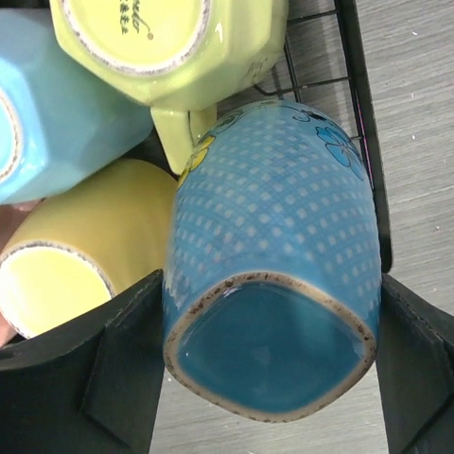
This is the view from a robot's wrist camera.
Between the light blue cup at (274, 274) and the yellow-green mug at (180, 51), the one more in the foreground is the light blue cup.
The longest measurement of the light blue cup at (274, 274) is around 10.2cm.
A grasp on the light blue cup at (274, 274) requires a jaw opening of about 5.9cm.
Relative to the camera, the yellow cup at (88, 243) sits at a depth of 17.5cm.
